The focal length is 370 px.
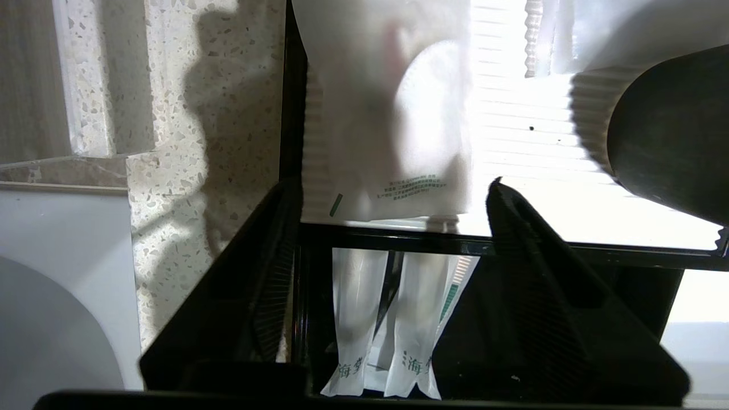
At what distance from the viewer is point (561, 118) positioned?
0.508 ft

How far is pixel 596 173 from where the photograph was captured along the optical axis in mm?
162

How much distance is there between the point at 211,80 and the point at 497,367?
265 millimetres

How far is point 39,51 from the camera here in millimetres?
151

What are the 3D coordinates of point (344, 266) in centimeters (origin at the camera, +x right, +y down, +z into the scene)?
(-1.1, 3.1, 20.7)

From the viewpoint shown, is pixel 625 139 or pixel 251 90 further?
pixel 251 90

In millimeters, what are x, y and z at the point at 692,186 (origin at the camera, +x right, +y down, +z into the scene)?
(112, -8, 124)

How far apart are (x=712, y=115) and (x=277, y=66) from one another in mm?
187

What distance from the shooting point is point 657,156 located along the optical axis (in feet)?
0.442

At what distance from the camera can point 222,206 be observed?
0.726 ft

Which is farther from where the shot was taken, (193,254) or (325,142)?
(193,254)

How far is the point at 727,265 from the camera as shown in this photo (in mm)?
176

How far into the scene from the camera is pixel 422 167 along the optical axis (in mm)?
147

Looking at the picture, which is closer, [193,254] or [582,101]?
[582,101]

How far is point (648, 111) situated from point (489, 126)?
0.189 feet

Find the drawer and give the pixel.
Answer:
(307,296)

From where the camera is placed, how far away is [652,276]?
20.9 cm

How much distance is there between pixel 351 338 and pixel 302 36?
0.530 feet
